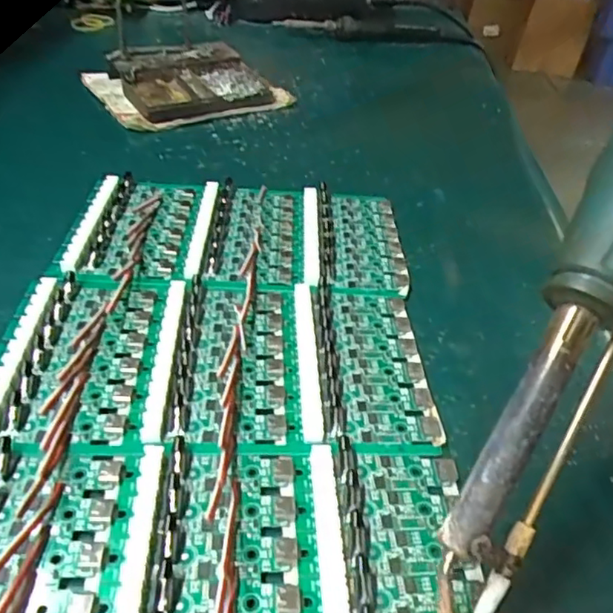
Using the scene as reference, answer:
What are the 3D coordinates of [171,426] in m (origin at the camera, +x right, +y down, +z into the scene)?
(-0.054, 0.048, 0.233)

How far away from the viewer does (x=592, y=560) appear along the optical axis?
0.671 feet

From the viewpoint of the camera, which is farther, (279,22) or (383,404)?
(279,22)

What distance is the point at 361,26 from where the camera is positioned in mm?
650

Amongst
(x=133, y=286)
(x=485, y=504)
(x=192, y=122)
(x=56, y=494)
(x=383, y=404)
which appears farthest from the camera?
(x=192, y=122)

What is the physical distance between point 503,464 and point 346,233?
0.203m

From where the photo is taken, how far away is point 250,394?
0.821ft

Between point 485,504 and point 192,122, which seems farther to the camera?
point 192,122

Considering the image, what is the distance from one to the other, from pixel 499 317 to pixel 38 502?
9.05 inches

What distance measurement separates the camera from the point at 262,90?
0.491 meters

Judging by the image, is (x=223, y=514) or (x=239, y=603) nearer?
(x=239, y=603)

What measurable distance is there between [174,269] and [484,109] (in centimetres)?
35.8

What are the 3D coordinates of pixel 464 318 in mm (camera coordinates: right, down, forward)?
(83, 6, 306)

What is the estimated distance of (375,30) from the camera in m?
0.660

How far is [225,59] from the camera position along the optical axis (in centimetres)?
52.8

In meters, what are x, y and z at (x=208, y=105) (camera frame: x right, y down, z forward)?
(-0.079, -0.161, 0.467)

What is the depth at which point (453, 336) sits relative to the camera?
0.964 feet

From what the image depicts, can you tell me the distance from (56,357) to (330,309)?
0.426 ft

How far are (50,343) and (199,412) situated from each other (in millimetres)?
80

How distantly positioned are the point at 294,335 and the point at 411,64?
1.519 ft

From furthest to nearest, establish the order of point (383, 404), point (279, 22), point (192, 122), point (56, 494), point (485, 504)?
point (279, 22), point (192, 122), point (383, 404), point (56, 494), point (485, 504)

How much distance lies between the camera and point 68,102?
45.9cm

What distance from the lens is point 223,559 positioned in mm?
194
